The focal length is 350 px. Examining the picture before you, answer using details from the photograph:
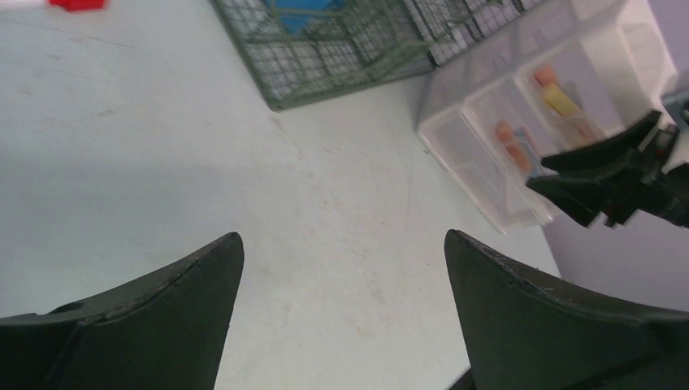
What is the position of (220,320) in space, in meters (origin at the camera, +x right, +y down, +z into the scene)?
(-0.044, 0.043, 0.121)

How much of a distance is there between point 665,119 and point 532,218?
0.206 meters

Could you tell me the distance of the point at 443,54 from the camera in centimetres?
58.4

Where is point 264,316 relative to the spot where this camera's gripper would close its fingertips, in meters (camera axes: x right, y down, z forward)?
(-0.052, 0.060, 0.077)

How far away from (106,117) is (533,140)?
412 millimetres

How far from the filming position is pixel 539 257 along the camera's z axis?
638mm

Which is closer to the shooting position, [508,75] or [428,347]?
[428,347]

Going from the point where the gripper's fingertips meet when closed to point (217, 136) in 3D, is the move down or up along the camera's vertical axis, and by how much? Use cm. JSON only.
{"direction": "up", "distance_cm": 6.0}

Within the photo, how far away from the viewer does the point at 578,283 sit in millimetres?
714

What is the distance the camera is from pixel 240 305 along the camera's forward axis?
21.8 centimetres

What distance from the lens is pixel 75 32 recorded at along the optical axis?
0.668 ft

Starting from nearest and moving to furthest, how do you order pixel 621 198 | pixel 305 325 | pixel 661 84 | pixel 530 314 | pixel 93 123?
pixel 530 314
pixel 93 123
pixel 305 325
pixel 621 198
pixel 661 84

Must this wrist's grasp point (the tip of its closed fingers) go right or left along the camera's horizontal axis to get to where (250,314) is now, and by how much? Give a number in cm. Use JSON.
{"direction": "left", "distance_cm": 5.9}

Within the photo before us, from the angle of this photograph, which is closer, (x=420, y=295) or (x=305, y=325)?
(x=305, y=325)

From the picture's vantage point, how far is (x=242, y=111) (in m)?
0.271

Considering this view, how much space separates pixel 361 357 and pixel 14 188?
0.237 m

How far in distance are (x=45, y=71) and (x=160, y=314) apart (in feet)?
0.599

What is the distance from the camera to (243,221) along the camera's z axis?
0.239 metres

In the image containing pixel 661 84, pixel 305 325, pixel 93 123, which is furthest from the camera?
pixel 661 84

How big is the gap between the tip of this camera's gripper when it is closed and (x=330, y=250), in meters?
0.140

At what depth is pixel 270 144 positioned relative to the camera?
0.279 m

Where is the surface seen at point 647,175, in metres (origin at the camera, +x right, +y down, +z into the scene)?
(0.265, -0.018, 0.304)

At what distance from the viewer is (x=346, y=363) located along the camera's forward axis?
0.259 m

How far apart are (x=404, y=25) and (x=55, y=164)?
0.525 meters

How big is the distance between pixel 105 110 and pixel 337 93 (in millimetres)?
218

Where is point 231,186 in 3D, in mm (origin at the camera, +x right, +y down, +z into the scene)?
(-79, -7, 242)

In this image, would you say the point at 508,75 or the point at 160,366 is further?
the point at 508,75
